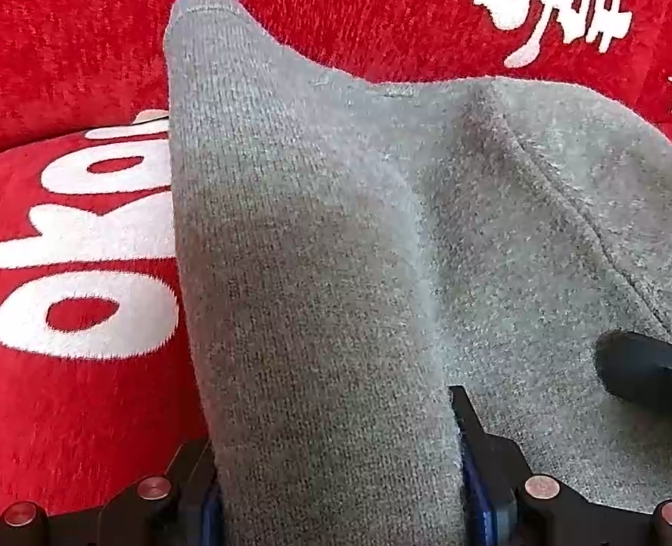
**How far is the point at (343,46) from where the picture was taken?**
About 31.9 centimeters.

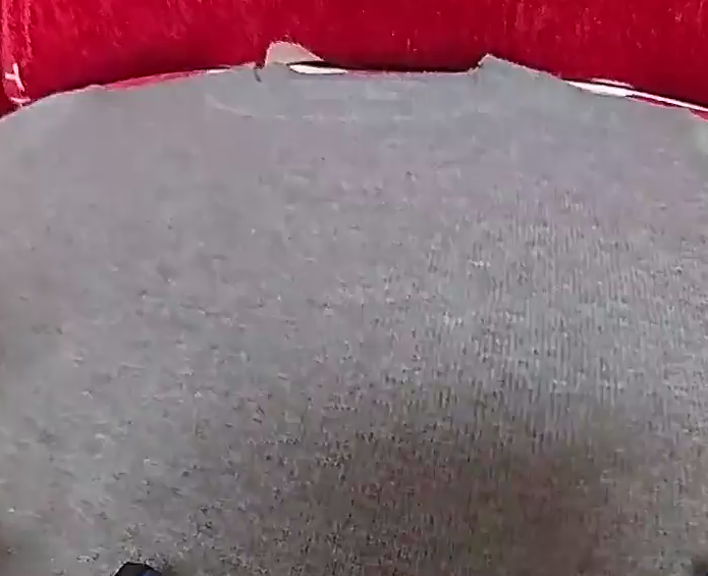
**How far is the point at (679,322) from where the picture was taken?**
About 15.0 centimeters.

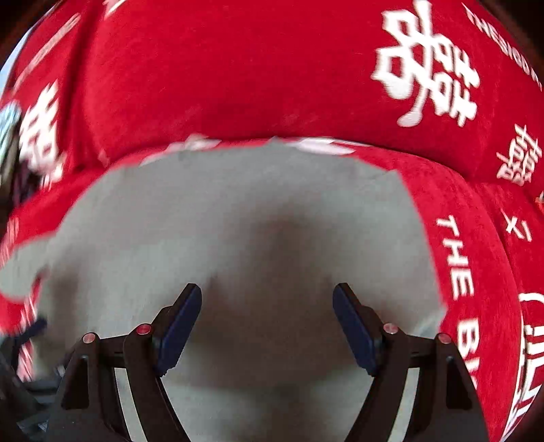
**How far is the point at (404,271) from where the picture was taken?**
About 13.3 centimeters.

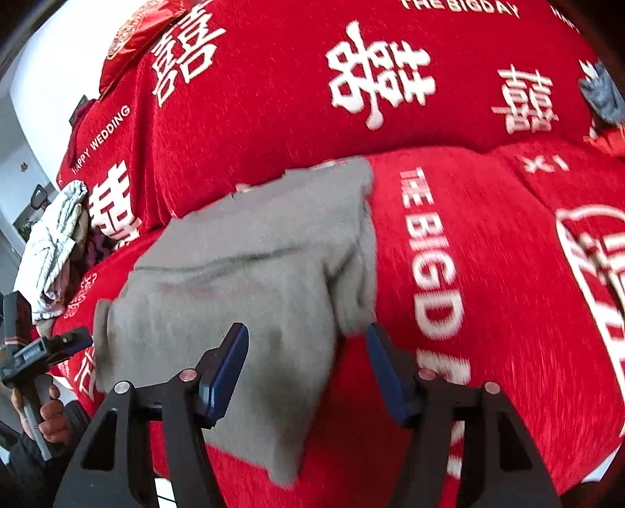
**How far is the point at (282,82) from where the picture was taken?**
About 33.2 centimeters.

